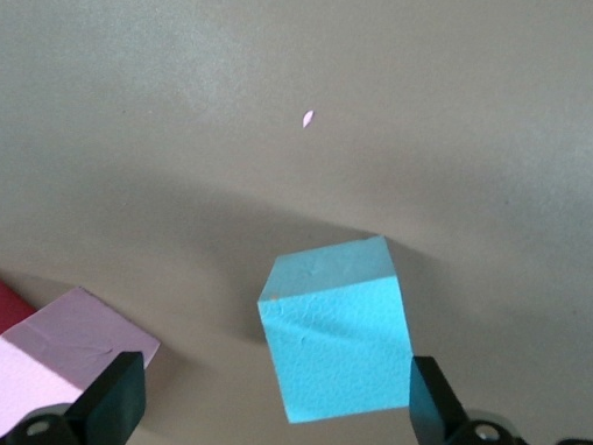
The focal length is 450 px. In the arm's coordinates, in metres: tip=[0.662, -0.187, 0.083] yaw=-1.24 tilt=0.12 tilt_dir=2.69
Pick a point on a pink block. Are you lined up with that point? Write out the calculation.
Pink block: pixel (42, 362)
Spot straight below the gripper: (287, 344)
Gap right in the picture: about -0.114 m
Gap up in the picture: about -0.015 m
Picture right, in the arm's axes = (cos(yaw), sin(yaw)) = (cos(-1.24), sin(-1.24)) = (0.325, -0.946)
Picture up, in the arm's axes = (-sin(yaw), cos(yaw)) = (0.946, 0.325)
Move = gap right * picture right + gap up * picture up = -0.114 * (0.325, -0.946) + (-0.015) * (0.946, 0.325) = (-0.051, 0.103) m
New position = tip + move = (0.662, -0.187) + (-0.051, 0.103) = (0.611, -0.084) m
Length of the move = sqrt((-0.051)^2 + 0.103^2) = 0.115 m
Lined up (within 0.02 m)? 0.115 >= 0.02, so no
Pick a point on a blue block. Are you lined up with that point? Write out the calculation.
Blue block: pixel (330, 302)
Spot straight below the gripper: (287, 344)
Gap right in the picture: about 0.018 m
Gap up in the picture: about 0.019 m
Picture right, in the arm's axes = (cos(yaw), sin(yaw)) = (cos(-1.24), sin(-1.24)) = (0.325, -0.946)
Picture up, in the arm's axes = (-sin(yaw), cos(yaw)) = (0.946, 0.325)
Move = gap right * picture right + gap up * picture up = 0.018 * (0.325, -0.946) + 0.019 * (0.946, 0.325) = (0.024, -0.011) m
New position = tip + move = (0.662, -0.187) + (0.024, -0.011) = (0.686, -0.198) m
Length of the move = sqrt(0.024^2 + (-0.011)^2) = 0.026 m
Lined up (within 0.02 m)? 0.026 >= 0.02, so no
